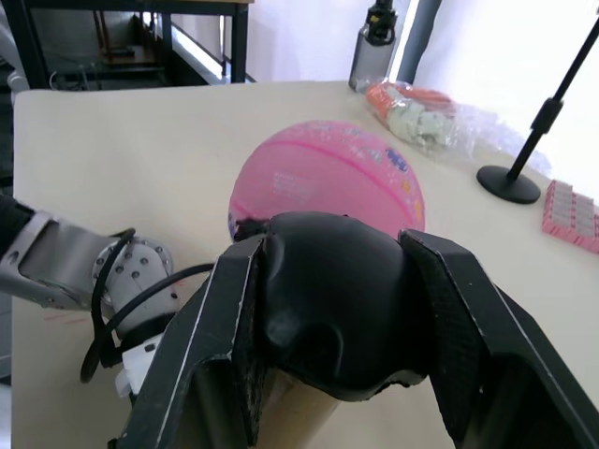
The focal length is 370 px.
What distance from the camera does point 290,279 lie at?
2.79 inches

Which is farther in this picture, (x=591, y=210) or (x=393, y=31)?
(x=393, y=31)

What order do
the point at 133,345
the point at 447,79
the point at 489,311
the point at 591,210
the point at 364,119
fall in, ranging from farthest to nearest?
the point at 447,79 → the point at 364,119 → the point at 591,210 → the point at 133,345 → the point at 489,311

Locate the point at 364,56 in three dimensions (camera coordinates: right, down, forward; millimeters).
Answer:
(150, -376, 828)

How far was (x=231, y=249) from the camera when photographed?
0.265 feet

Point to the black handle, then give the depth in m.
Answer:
(333, 308), 0.067 m

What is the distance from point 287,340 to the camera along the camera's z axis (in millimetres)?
66

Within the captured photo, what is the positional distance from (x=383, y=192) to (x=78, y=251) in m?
0.239

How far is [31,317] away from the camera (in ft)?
1.057

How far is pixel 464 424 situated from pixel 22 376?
341mm

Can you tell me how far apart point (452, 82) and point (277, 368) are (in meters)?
1.040

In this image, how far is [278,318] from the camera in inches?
2.65

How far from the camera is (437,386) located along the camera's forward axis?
7.0cm

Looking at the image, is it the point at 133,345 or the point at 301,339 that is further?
the point at 133,345

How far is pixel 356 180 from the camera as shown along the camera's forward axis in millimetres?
276

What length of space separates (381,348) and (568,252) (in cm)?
56.7

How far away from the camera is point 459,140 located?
2.057 feet

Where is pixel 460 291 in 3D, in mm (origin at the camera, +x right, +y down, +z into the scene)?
(28, 12, 64)
